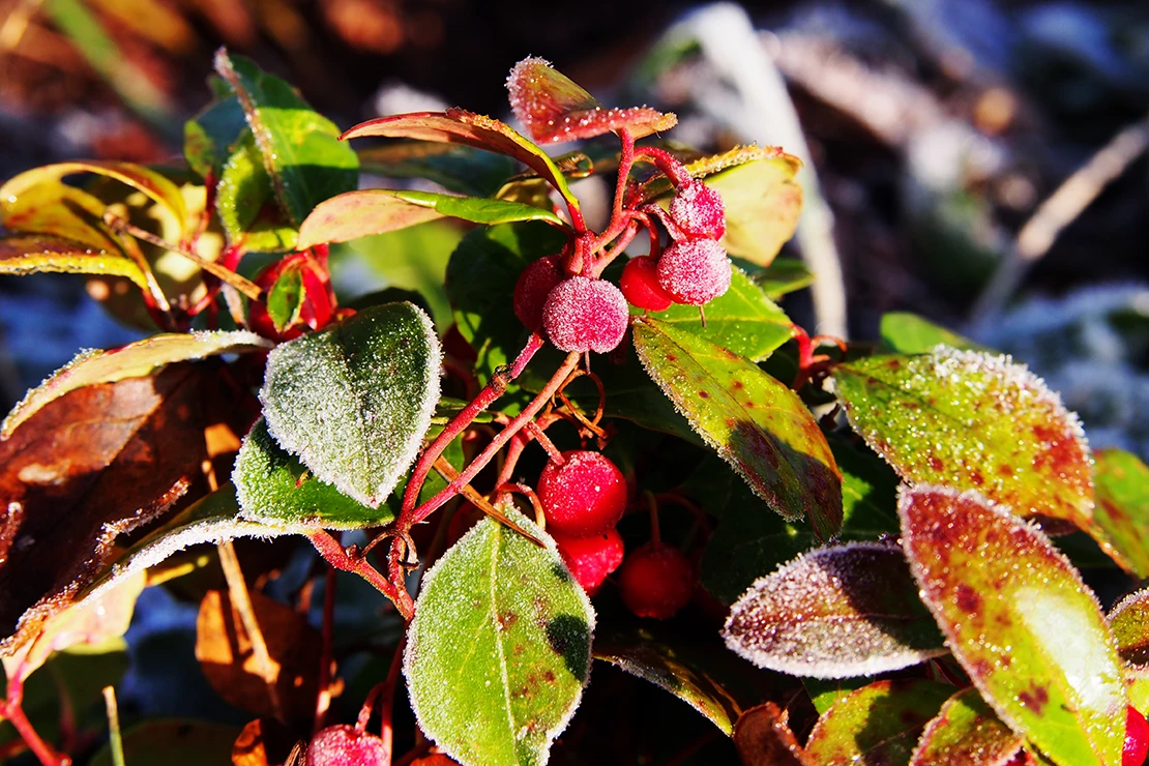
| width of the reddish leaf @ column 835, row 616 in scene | 1.2 centimeters |
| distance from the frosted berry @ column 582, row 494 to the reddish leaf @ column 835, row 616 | 2.7 centimeters |
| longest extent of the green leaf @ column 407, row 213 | 2.6 centimeters |
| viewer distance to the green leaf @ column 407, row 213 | 13.3 centimeters |
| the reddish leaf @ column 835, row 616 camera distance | 12.0 centimeters |
